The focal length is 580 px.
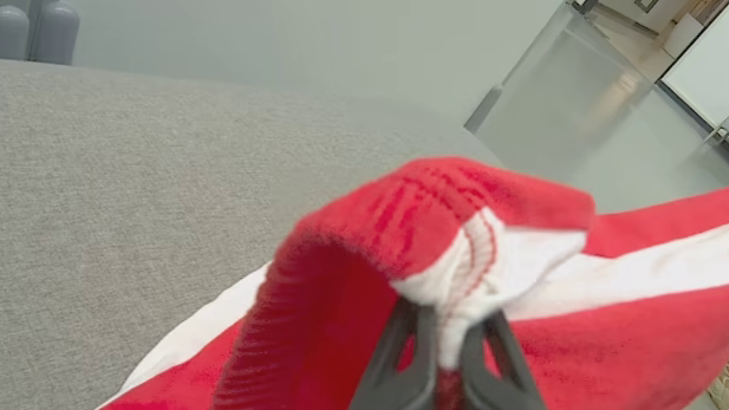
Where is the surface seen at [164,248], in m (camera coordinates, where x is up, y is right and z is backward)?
(-0.026, -0.112, -0.336)

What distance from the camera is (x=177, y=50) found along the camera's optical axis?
2.697 feet

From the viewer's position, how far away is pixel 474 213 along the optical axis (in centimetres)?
8.7

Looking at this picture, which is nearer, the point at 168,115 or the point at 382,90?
the point at 168,115

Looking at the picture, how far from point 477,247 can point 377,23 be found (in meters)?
0.932

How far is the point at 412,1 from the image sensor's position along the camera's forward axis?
0.974 m

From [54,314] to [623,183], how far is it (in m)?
2.175

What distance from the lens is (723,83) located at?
10.130 ft

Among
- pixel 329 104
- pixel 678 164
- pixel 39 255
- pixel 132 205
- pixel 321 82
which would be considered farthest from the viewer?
pixel 678 164

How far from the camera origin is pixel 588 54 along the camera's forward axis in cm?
318.7

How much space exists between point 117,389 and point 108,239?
91mm

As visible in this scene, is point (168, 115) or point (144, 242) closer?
point (144, 242)

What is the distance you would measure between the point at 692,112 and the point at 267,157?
3446 millimetres

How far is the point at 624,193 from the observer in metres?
2.061

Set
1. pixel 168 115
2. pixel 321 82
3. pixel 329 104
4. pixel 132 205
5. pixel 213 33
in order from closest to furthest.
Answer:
pixel 132 205, pixel 168 115, pixel 329 104, pixel 213 33, pixel 321 82

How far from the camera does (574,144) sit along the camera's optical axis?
214.7cm

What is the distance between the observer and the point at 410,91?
1160mm

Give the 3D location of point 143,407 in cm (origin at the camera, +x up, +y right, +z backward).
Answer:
(-7.5, -8.2, -21.3)

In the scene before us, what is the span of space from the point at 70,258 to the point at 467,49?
38.03 inches

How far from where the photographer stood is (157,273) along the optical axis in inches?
12.64

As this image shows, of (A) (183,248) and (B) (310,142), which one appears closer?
(A) (183,248)

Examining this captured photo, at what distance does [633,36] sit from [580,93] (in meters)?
1.503

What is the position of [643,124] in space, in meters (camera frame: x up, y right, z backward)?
(0.406, 1.393, -2.805)
